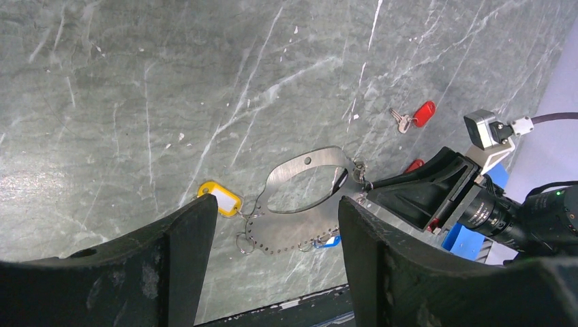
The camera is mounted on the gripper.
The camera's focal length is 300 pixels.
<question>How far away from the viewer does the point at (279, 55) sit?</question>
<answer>27cm.</answer>
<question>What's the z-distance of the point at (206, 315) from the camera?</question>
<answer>33cm.</answer>
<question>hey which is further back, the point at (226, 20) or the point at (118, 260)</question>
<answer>The point at (226, 20).</answer>
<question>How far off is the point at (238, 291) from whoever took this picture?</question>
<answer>34cm.</answer>
